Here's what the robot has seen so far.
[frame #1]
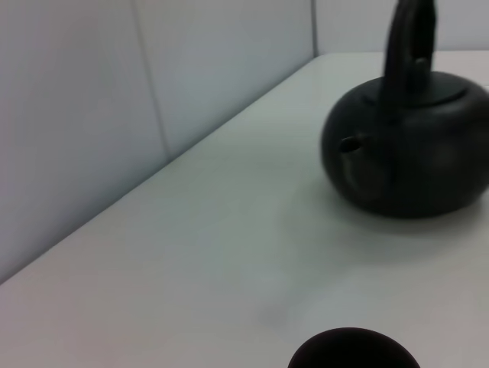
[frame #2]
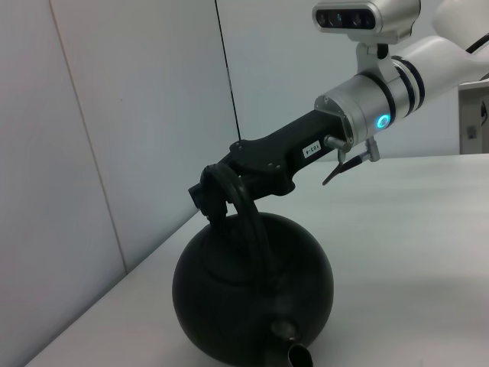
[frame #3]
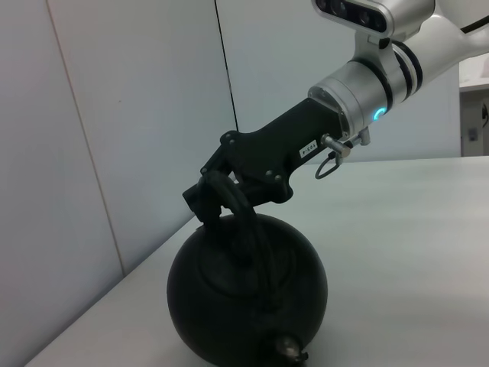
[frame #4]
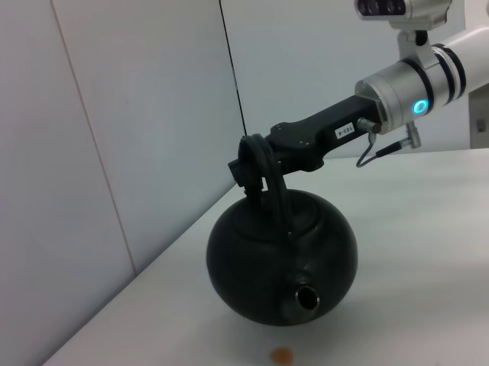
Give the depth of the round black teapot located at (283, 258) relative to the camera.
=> 359 millimetres
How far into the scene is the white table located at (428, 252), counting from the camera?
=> 510 millimetres
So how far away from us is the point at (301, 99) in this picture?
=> 863 millimetres
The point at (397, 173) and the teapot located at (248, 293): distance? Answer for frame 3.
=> 503 millimetres
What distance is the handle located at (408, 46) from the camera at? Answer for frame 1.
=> 298 millimetres
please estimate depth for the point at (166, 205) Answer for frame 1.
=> 435 millimetres
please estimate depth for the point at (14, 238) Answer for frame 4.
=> 456 millimetres
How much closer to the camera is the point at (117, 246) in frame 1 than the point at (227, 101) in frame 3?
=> 505 millimetres
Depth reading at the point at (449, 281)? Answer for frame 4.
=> 454 millimetres
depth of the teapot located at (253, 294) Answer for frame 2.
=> 344 millimetres
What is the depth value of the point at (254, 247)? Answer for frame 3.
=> 327 millimetres
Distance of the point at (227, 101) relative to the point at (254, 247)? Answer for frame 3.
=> 602 millimetres
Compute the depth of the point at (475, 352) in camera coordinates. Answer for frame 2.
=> 367 millimetres
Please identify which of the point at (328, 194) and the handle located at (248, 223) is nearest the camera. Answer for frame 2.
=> the handle located at (248, 223)
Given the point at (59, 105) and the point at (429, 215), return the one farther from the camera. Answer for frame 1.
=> the point at (59, 105)
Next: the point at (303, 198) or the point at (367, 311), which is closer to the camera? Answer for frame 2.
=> the point at (367, 311)
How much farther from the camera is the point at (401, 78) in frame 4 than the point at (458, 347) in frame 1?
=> 161 millimetres
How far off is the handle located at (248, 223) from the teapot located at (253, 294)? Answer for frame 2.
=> 54 millimetres
